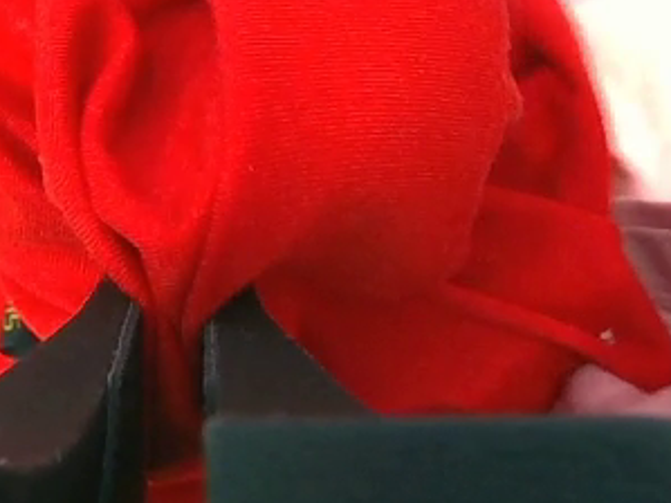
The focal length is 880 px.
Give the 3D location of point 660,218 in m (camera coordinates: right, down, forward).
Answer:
(0.064, -0.007, 0.183)

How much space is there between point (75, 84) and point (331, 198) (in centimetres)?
3.6

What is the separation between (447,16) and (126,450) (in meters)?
0.067

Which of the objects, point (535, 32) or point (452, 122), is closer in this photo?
point (452, 122)

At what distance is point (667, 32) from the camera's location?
211 millimetres

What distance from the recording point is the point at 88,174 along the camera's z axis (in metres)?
0.107

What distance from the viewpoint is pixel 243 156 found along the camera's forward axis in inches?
3.97

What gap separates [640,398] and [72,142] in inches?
4.15

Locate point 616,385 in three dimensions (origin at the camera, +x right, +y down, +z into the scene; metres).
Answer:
(0.047, 0.022, 0.159)

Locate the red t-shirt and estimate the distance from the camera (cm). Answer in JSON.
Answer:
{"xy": [279, 72], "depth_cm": 10.3}

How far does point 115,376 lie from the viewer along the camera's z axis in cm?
8.9

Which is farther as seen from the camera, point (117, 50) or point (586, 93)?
point (586, 93)

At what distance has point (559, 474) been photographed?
0.114 feet

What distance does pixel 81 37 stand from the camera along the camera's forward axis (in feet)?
0.360

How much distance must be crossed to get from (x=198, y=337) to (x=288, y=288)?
21mm

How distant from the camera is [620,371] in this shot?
15.8 centimetres

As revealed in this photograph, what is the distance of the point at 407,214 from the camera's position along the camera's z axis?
0.118 metres

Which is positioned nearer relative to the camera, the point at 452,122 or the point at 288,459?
the point at 288,459
